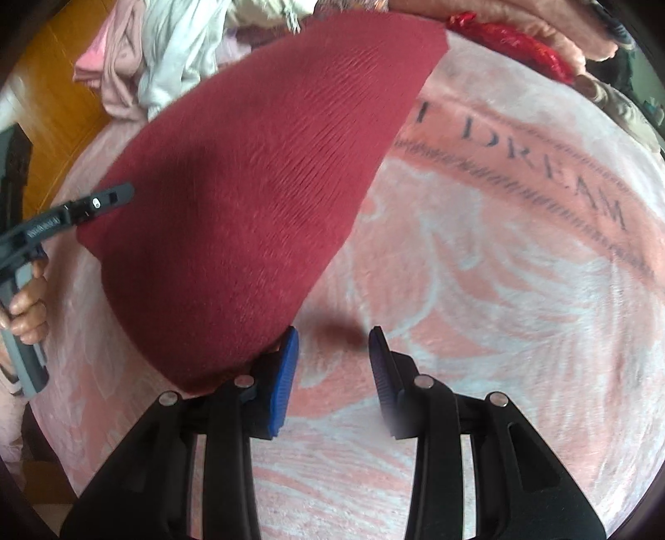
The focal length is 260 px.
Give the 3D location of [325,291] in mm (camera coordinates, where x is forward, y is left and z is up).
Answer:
(140, 4, -10)

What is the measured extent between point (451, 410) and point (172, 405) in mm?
86

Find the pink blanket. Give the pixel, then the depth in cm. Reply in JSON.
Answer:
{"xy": [479, 311], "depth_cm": 12.1}

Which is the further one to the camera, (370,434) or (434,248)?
(434,248)

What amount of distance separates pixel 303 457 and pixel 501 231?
173 millimetres

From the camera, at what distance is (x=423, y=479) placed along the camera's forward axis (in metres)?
0.041

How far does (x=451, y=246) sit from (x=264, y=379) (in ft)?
0.395

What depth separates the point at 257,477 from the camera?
0.102m

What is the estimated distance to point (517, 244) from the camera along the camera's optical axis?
0.129m

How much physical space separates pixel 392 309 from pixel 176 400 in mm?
108

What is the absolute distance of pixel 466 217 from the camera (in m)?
0.142

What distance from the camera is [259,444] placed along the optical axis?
0.111m

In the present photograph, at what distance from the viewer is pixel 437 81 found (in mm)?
213

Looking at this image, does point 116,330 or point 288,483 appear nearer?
point 288,483

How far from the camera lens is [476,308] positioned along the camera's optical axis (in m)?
0.123

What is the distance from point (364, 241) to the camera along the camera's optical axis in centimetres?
14.7

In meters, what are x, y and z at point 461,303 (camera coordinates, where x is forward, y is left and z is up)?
(0.125, -0.069, -0.017)

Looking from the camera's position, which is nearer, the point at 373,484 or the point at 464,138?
the point at 373,484
